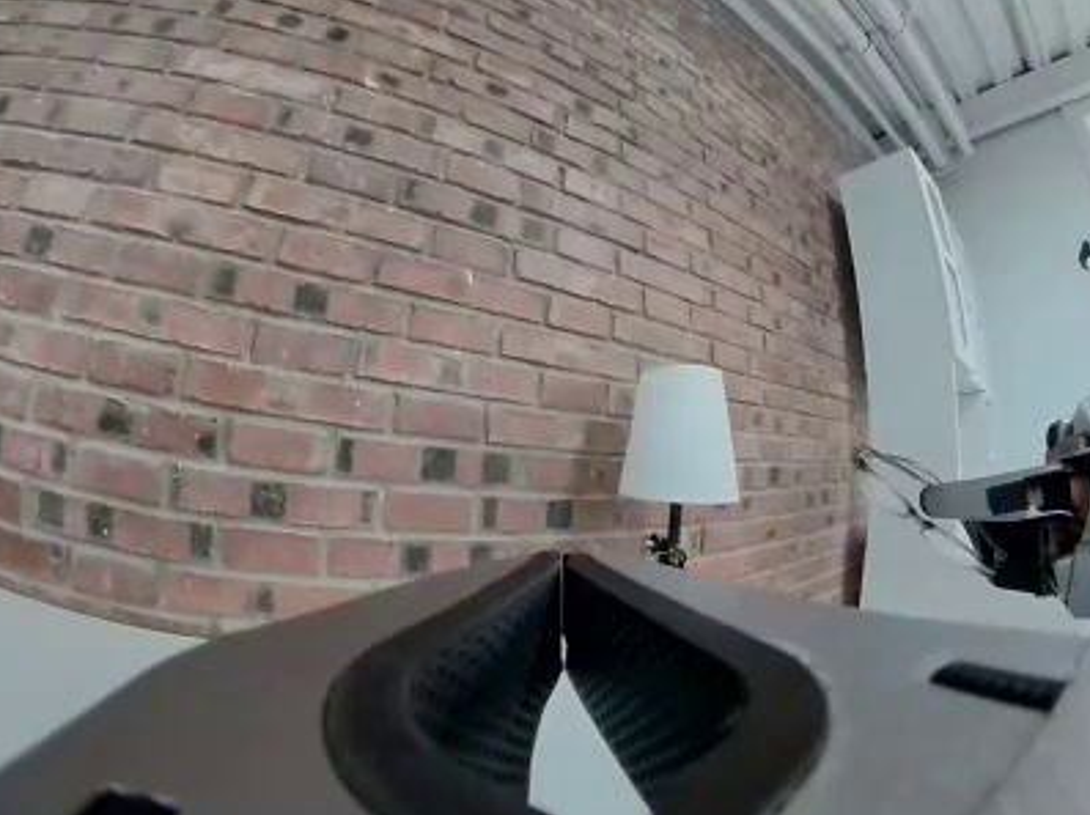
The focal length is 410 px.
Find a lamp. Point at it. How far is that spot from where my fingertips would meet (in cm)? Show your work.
Where the fingertips would meet: at (579, 546), depth ~ 11.0 cm
Lamp: at (676, 448), depth ~ 47.8 cm
Ahead = object depth - fingertip depth = 47.8 - 11.0 = 36.8 cm
Right of the fingertips ~ 14.2 cm
Down from the fingertips ~ 5.7 cm
Straight-line distance = sqrt(ahead**2 + right**2 + down**2) = sqrt(36.8**2 + 14.2**2 + 5.7**2) = 39.9 cm
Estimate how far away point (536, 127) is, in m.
0.639
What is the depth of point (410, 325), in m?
0.500
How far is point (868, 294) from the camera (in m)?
1.024
